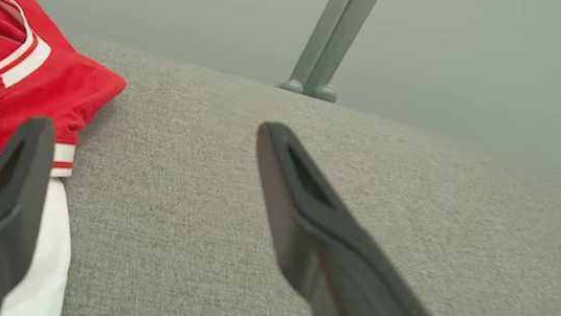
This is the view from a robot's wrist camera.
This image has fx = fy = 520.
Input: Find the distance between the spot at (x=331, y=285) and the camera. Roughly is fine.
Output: Around 0.08 m.
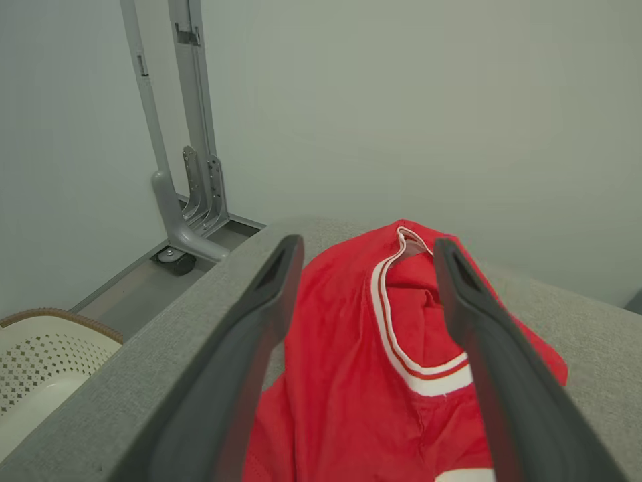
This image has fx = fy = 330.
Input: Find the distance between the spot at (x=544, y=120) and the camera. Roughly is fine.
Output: Around 0.42 m.
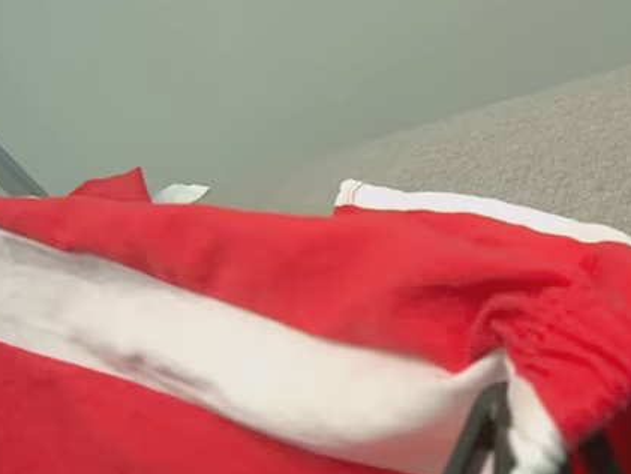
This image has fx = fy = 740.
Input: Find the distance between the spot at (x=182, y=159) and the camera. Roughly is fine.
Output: Around 0.94 m.
